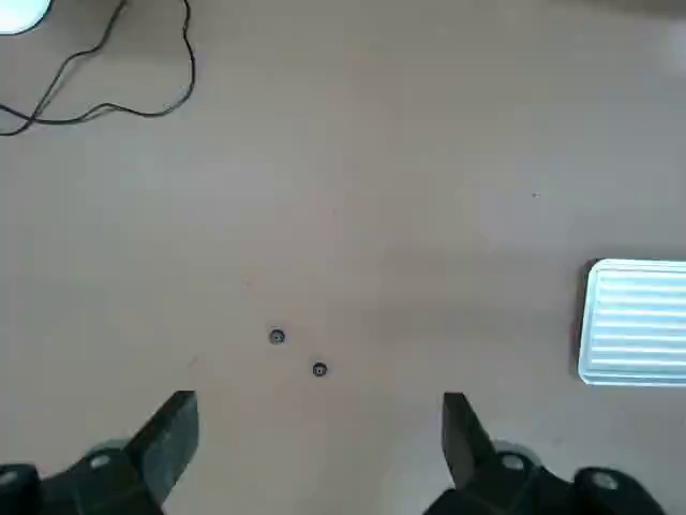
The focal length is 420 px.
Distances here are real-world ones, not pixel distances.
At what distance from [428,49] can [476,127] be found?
0.130 meters

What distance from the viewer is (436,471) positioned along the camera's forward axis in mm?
672

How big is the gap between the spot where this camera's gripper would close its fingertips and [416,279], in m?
0.491

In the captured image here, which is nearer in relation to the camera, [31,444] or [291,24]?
[291,24]

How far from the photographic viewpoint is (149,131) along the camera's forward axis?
597 mm

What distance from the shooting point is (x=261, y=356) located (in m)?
0.641

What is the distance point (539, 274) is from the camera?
0.636 m

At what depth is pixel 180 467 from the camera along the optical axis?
0.124m

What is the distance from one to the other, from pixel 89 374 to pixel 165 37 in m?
0.515

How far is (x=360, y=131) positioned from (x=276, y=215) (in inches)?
6.83

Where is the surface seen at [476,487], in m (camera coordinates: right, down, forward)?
(0.027, 0.046, 0.084)

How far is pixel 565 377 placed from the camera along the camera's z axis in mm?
658

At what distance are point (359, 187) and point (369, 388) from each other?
0.312m

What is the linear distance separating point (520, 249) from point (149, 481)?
0.617m

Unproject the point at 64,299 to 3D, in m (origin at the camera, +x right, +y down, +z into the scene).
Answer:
(-0.422, 0.055, 0.622)

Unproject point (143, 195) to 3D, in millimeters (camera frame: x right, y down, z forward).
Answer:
(-296, -99, 607)

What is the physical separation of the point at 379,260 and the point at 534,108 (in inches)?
12.46

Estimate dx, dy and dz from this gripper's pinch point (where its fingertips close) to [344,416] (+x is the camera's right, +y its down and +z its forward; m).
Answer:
(0.008, 0.192, 0.500)

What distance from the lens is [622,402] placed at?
666mm

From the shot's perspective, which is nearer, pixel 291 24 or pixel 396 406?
pixel 291 24

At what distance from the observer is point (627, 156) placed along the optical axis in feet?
2.025

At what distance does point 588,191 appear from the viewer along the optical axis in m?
0.623

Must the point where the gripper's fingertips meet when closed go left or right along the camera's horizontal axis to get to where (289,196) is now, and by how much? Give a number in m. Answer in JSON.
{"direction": "left", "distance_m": 0.072}

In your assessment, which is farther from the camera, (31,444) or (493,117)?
(31,444)

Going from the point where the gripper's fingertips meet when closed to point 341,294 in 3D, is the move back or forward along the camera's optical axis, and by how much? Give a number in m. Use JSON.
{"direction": "forward", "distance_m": 0.476}
